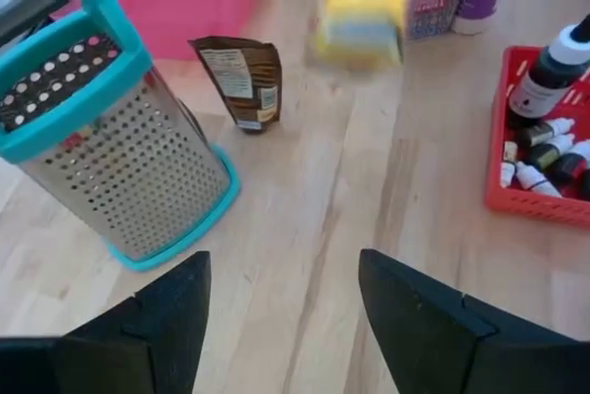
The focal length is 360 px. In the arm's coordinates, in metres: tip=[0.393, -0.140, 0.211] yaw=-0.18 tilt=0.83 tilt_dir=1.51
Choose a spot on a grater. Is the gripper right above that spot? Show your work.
Grater: at (110, 174)
Where the gripper would land: (296, 338)
Gap right in the picture ≈ -0.123 m
Gap up in the picture ≈ 0.099 m
Picture right, in the arm's axes = (cos(yaw), sin(yaw)) = (cos(-0.18), sin(-0.18)) = (0.984, -0.179)
Picture up, in the arm's axes = (-sin(yaw), cos(yaw)) = (0.179, 0.984)
Move = gap right · picture right + gap up · picture up = -0.123 · (0.984, -0.179) + 0.099 · (0.179, 0.984) = (-0.103, 0.119) m
Target = tip + move = (0.393, -0.140) + (-0.103, 0.119) = (0.290, -0.021) m
Length of the move = √((-0.103)² + 0.119²) = 0.157 m
Lined up (within 0.02 m)? 0.157 ≥ 0.02, so no
